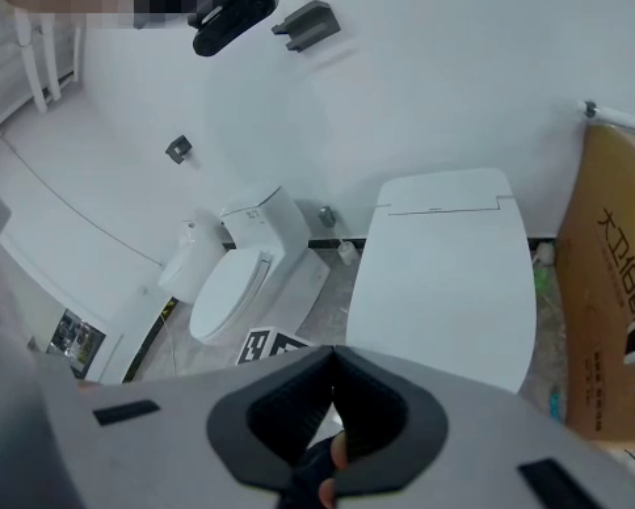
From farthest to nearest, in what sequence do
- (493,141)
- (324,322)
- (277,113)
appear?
(324,322) > (277,113) > (493,141)

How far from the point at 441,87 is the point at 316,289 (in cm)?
106.0

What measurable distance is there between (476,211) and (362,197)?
0.55 metres

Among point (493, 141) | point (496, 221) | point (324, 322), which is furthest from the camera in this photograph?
point (324, 322)

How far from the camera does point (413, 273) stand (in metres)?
0.40

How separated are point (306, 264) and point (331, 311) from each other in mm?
283

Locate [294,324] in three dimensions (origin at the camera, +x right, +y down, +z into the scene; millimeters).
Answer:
(-124, 370, 1018)

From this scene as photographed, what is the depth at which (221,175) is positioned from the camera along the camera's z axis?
1208 mm

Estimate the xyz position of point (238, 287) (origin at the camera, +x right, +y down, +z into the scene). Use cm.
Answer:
(-31.6, 13.3, 76.3)

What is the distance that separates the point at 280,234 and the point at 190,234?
1056mm

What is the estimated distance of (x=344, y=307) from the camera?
3.244 ft

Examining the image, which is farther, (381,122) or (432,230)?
(381,122)

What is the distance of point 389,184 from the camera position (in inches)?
24.94

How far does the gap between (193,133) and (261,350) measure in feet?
4.37

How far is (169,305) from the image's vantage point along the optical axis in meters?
1.95

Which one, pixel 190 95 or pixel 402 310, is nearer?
pixel 402 310

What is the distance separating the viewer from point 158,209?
6.150ft

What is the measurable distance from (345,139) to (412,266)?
567 mm

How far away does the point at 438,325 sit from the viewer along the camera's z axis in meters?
0.31

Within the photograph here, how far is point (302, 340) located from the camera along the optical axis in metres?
0.26

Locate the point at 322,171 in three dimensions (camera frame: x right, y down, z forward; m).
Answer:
(0.018, -0.384, 0.871)

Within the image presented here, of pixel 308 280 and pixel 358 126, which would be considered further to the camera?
pixel 308 280

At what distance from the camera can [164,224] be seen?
76.90 inches
